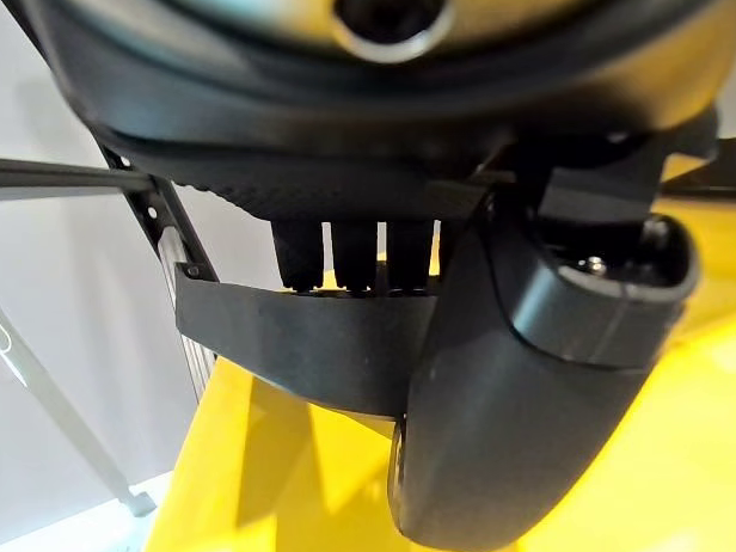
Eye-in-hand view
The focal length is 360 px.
how about pixel (698, 90), is it farther than 0.02 metres from the camera
(yes/no) Answer: Yes
which one is more distant pixel (201, 310) or pixel (441, 532) Answer: pixel (201, 310)
Depth order question: does pixel (412, 164) come after pixel (662, 514) going away from the camera? (yes/no) Answer: No
What is the Euclidean distance between pixel (537, 451) and pixel (201, 310) (meters)? Answer: 0.108
How far is pixel (662, 514) to pixel (441, 532) (meters)? Answer: 0.092
depth from camera for pixel (537, 451)
Measure in meters. Answer: 0.061
I want to know how far pixel (477, 379) is from the camera. Measure in meters. Answer: 0.059
dist pixel (698, 90) to pixel (477, 379) (meters)? Answer: 0.051
